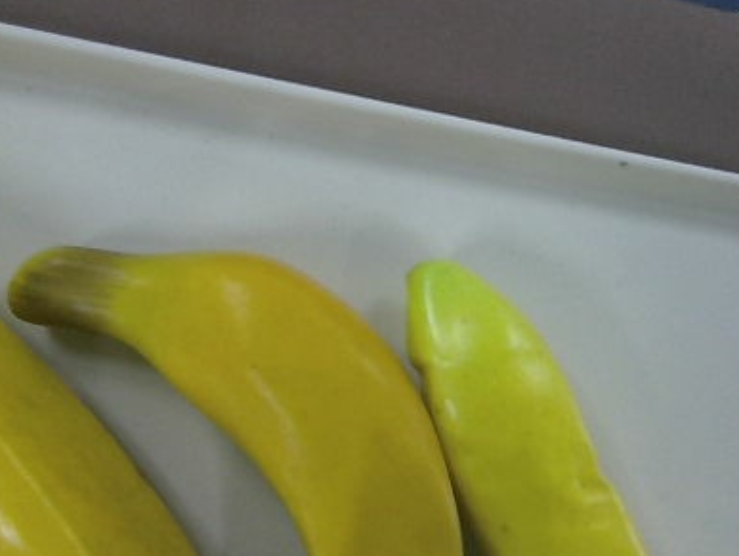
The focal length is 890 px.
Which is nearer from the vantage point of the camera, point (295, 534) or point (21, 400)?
point (21, 400)

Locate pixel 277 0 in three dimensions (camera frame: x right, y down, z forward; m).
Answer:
(-0.022, -0.068, 0.217)

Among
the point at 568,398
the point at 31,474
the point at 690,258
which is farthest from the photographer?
the point at 690,258

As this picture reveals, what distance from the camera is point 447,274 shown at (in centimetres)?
19.4

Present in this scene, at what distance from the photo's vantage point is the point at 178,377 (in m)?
0.181

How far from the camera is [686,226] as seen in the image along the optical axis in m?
0.221

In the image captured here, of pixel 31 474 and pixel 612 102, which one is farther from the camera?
pixel 612 102

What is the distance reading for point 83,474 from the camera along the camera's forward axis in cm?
17.1

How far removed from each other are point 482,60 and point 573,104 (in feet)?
0.086

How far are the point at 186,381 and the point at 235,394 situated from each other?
11mm

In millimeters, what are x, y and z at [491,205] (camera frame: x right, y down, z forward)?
(30, -18, 217)

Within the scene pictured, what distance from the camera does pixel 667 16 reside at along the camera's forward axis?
22.7cm

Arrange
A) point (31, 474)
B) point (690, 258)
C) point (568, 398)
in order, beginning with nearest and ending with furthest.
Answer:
point (31, 474), point (568, 398), point (690, 258)

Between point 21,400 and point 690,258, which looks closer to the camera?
point 21,400

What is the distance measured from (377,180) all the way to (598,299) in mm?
62

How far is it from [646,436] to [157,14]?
6.19 inches

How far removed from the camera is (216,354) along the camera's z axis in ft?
0.588

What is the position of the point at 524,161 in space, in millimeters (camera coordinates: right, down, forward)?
(38, -29, 215)

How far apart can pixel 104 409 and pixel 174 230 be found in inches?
1.71

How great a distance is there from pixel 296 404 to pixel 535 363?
0.051 m

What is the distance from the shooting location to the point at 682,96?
0.226 m

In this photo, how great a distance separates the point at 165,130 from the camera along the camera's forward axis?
0.691 feet

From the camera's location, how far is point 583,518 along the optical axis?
7.24 inches
